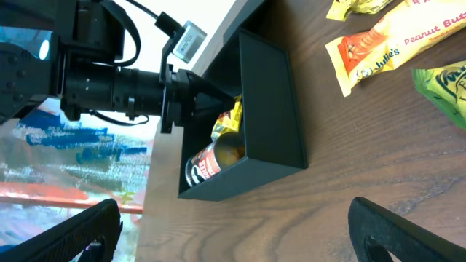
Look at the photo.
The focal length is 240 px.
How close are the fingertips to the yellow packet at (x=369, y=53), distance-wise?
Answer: 18.7 cm
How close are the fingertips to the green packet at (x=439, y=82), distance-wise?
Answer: 15.1 cm
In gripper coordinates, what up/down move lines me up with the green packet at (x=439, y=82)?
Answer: up by 3.8 cm
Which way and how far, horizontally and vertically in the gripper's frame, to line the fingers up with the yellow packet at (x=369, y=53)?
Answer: right by 11.8 cm; up by 4.7 cm
